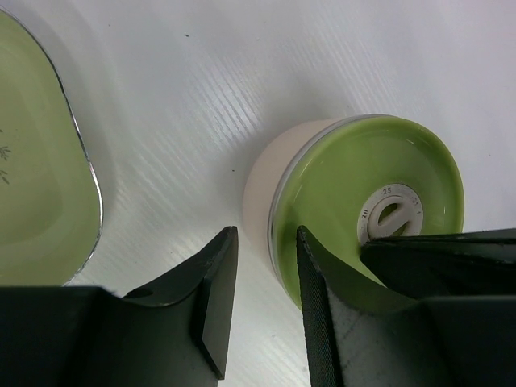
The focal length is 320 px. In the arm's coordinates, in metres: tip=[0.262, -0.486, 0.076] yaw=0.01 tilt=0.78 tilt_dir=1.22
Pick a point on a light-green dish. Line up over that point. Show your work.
Light-green dish: pixel (51, 207)
Spot straight below the gripper: (264, 234)
Offset right in the picture ≈ -0.103 m
Offset up in the picture ≈ 0.009 m
Picture right, in the arm's axes = (cos(yaw), sin(yaw)) = (cos(0.01), sin(0.01)) = (1.000, 0.010)
Picture up, in the arm's axes = (-sin(yaw), cos(yaw)) = (-0.010, 1.000)
Move = offset right · picture right + offset up · picture up = -0.103 · (1.000, 0.010) + 0.009 · (-0.010, 1.000) = (-0.103, 0.008) m
New position = tip + move = (0.262, -0.486) + (-0.103, 0.008) = (0.159, -0.478) m
Distance to move = √((-0.103)² + 0.008²) = 0.103 m
Lined up to begin with (within 0.02 m)? 0.103 ≥ 0.02, so no
